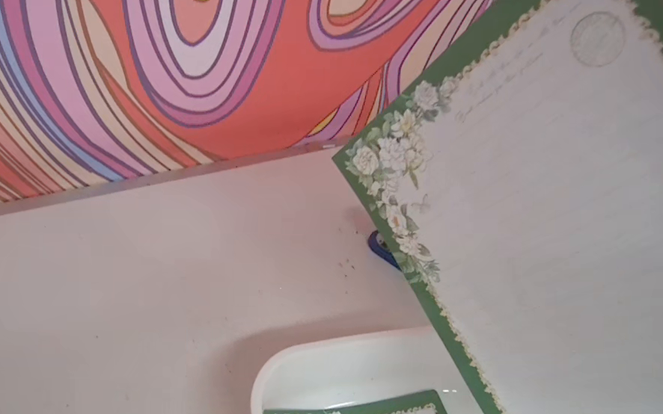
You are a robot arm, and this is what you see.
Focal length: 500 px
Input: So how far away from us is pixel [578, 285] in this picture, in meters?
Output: About 0.254 m
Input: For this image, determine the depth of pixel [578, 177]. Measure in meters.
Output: About 0.244 m
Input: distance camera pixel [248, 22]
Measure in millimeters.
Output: About 588 mm
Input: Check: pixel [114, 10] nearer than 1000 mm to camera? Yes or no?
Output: Yes
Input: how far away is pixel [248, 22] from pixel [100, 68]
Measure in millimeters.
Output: About 174 mm
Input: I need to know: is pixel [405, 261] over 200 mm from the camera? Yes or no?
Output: Yes
